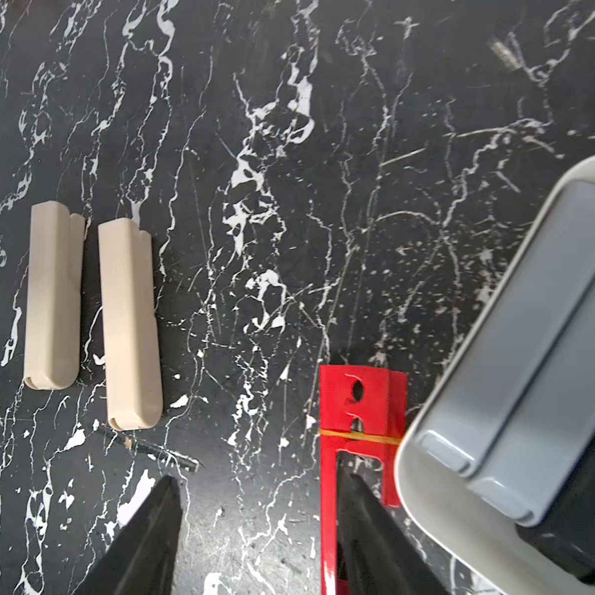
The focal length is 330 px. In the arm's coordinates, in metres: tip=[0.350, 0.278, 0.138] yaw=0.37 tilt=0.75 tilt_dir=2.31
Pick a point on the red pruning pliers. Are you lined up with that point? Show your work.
Red pruning pliers: at (359, 411)
Spot straight below the gripper: (323, 435)
Gap right in the image ≈ 0.020 m
Gap up in the image ≈ 0.014 m
Image right, in the arm's axes = (cos(yaw), sin(yaw)) = (cos(0.37), sin(0.37)) = (0.932, 0.362)
Image up, in the arm's axes = (-sin(yaw), cos(yaw)) = (-0.362, 0.932)
Move = gap right × image right + gap up × image up = 0.020 × (0.932, 0.362) + 0.014 × (-0.362, 0.932) = (0.014, 0.020) m
Target = tip + move = (0.350, 0.278) + (0.014, 0.020) = (0.364, 0.298) m
Length of the move = √(0.014² + 0.020²) = 0.024 m
Lined up (within 0.02 m)? 0.024 ≥ 0.02, so no
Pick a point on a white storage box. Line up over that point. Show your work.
White storage box: at (433, 490)
Spot straight below the gripper: (323, 435)
Gap right in the image ≈ 0.055 m
Gap up in the image ≈ -0.019 m
Image right, in the arm's axes = (cos(yaw), sin(yaw)) = (cos(0.37), sin(0.37)) = (0.932, 0.362)
Image up, in the arm's axes = (-sin(yaw), cos(yaw)) = (-0.362, 0.932)
Move = gap right × image right + gap up × image up = 0.055 × (0.932, 0.362) + (-0.019) × (-0.362, 0.932) = (0.058, 0.002) m
Target = tip + move = (0.350, 0.278) + (0.058, 0.002) = (0.408, 0.280) m
Length of the move = √(0.058² + 0.002²) = 0.058 m
Lined up before the move (within 0.02 m)? 0.058 ≥ 0.02, so no
